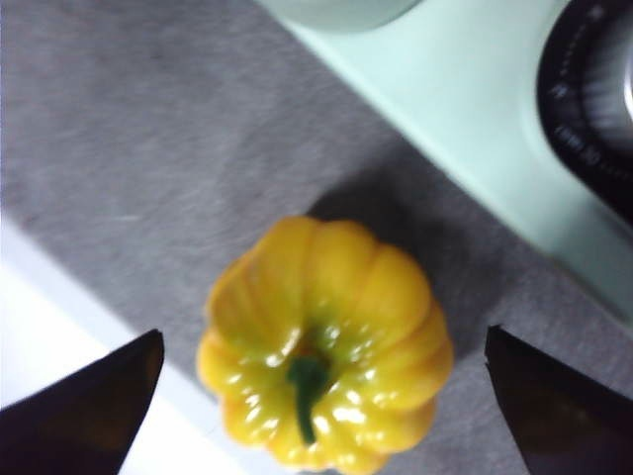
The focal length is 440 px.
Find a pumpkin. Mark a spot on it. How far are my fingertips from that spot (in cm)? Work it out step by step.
Where the fingertips would meet: pixel (328, 343), depth ≈ 12.3 cm
Pumpkin: pixel (326, 341), depth ≈ 12.5 cm
Ahead = object depth - fingertip depth = 12.5 - 12.3 = 0.2 cm
Right of the fingertips ≈ 0.0 cm
Down from the fingertips ≈ 0.0 cm
Distance = sqrt(ahead^2 + right^2 + down^2) = sqrt(0.2^2 + 0.0^2 + 0.0^2) = 0.2 cm
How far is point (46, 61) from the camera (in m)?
0.181
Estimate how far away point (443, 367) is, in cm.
13.1
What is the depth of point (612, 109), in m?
0.085
